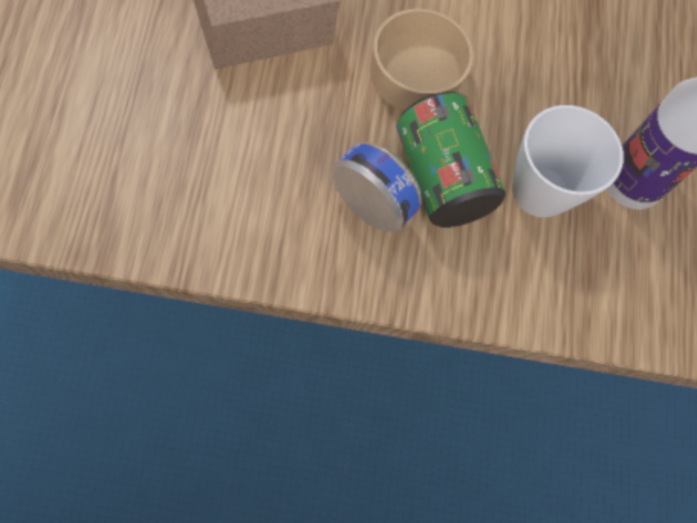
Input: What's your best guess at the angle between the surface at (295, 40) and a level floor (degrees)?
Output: 90
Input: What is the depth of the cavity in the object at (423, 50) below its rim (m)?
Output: 0.033
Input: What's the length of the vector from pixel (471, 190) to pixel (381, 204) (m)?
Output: 0.081
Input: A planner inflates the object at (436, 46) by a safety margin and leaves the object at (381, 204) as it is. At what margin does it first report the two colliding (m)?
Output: 0.085
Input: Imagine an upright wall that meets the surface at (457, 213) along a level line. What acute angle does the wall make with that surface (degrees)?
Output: 0
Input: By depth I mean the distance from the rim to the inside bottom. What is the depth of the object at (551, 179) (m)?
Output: 0.084
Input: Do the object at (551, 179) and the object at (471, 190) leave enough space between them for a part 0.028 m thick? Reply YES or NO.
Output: NO.
